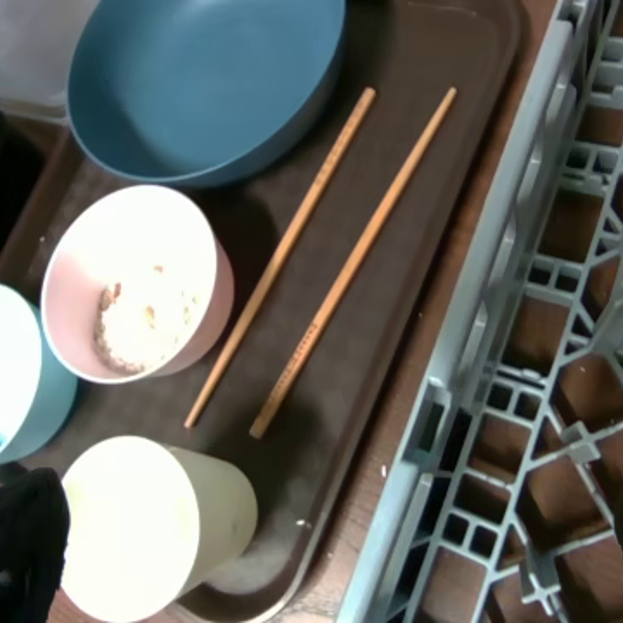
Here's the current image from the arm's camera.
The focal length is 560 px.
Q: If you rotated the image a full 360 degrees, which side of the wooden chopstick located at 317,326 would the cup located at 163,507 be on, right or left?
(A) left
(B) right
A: A
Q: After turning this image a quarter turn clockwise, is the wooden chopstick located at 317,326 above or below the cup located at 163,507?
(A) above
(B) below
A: B
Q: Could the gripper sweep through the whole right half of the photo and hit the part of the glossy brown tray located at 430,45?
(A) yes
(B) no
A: A
